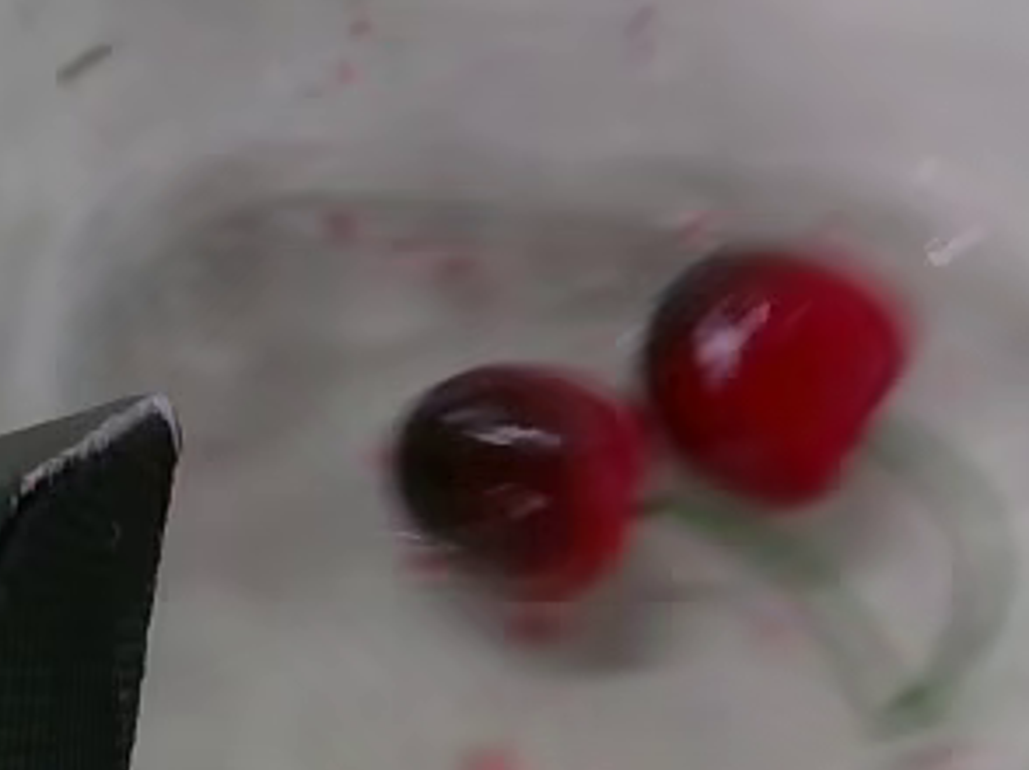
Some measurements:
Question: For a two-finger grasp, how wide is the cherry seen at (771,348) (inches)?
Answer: About 1.2 inches.

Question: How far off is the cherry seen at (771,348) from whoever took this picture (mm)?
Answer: About 170 millimeters.

